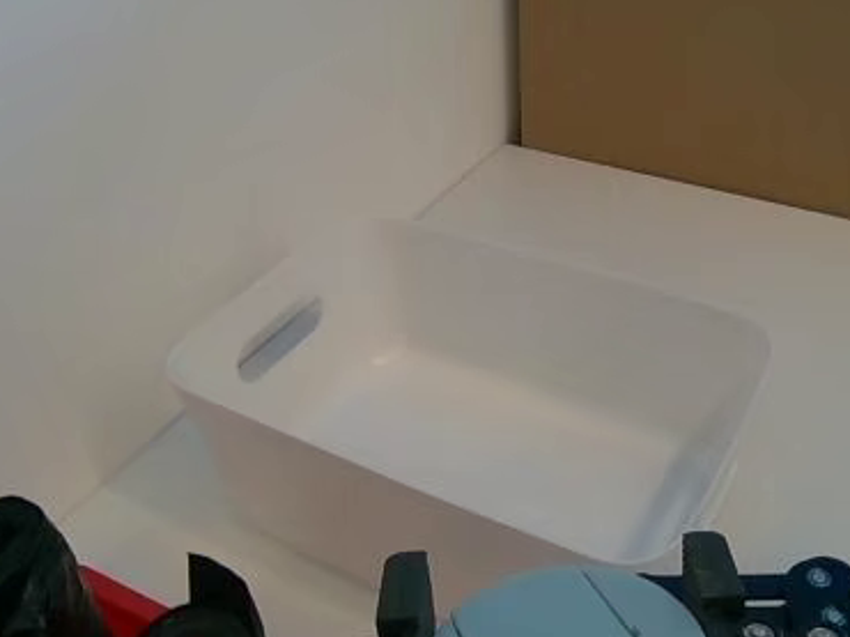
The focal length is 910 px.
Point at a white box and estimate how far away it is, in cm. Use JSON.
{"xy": [504, 410], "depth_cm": 62.0}
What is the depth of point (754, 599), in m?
0.21
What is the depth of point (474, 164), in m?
0.91
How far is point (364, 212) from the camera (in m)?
0.76
